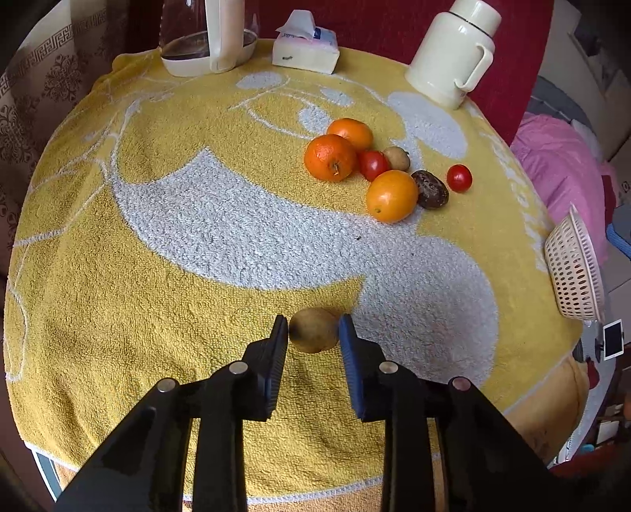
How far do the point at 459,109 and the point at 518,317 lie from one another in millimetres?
405

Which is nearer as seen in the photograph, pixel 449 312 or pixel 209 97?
pixel 449 312

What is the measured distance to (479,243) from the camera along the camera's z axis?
0.204 meters

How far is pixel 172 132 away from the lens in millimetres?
181

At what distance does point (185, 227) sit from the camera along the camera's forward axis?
0.153m

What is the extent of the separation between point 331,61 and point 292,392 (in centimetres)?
38.8

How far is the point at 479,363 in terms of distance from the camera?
0.152m

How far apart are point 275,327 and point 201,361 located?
56mm

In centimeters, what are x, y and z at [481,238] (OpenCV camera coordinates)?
(17.5, -2.2, 20.8)

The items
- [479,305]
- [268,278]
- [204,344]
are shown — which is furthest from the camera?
[479,305]

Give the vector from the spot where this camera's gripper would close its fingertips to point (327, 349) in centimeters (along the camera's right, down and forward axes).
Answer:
(0.9, 2.0, 1.0)

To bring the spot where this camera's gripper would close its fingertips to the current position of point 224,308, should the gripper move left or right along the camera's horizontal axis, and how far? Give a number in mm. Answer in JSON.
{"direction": "left", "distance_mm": 53}

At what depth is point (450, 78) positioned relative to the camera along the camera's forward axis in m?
0.279

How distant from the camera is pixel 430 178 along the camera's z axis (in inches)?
7.36

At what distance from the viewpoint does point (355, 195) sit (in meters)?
0.192

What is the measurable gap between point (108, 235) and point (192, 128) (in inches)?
4.99

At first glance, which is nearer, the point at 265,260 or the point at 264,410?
the point at 264,410

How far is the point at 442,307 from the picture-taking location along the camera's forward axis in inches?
6.60

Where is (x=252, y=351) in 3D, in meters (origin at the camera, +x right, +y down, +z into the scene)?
(-0.025, 0.037, 0.093)

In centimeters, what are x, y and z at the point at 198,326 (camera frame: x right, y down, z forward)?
(-6.9, 4.0, 13.0)

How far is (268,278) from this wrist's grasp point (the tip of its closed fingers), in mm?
42

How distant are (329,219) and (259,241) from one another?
2.13 inches

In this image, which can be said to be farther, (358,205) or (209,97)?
(209,97)

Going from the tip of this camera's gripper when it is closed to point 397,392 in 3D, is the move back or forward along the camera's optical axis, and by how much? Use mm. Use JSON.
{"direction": "back", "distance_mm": 64}

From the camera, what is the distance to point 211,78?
232 mm

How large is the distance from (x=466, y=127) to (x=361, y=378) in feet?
1.425

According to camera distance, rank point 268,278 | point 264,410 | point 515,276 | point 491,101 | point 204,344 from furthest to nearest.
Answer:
1. point 491,101
2. point 515,276
3. point 268,278
4. point 204,344
5. point 264,410
